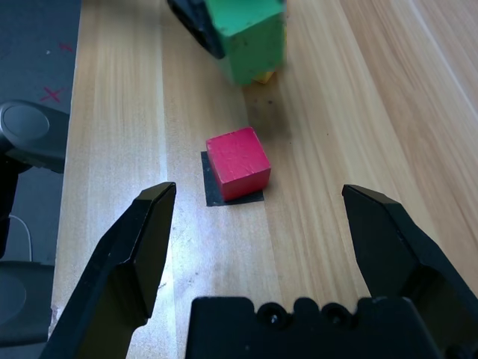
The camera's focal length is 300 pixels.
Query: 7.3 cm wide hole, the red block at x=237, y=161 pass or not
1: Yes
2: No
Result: 1
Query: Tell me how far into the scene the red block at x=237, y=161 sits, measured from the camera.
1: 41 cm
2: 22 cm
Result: 2
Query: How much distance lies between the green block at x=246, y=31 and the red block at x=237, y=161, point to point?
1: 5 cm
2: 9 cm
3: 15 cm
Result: 2
